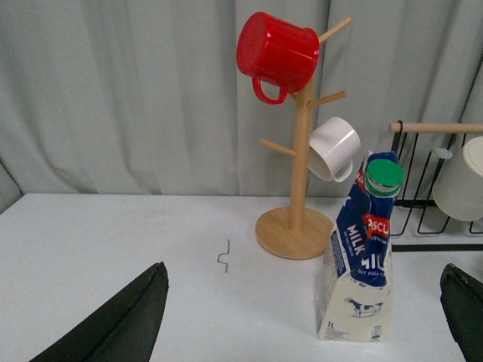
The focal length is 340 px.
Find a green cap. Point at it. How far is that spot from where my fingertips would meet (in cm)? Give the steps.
Where the fingertips would meet: pixel (297, 266), depth ≈ 10.2 cm
Green cap: pixel (383, 178), depth ≈ 26.6 cm
Ahead = object depth - fingertip depth = 26.6 - 10.2 = 16.4 cm
Right of the fingertips ≈ 8.3 cm
Down from the fingertips ≈ -3.6 cm
Distance = √(ahead² + right² + down²) = √(16.4² + 8.3² + (-3.6)²) = 18.7 cm
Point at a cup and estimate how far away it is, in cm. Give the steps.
Position in the image: (278, 52)
Edge pixels: (260, 100), (287, 23)
Apparent size = √((287 - 260)² + (100 - 23)²) = 82 px
True size ≈ 8.2 cm
Distance from the camera = focal length · true size / apparent size = 340 · 8.2 / 82 = 34.0 cm
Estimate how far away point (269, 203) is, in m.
0.604
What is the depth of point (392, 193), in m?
0.266
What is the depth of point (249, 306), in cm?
40.9
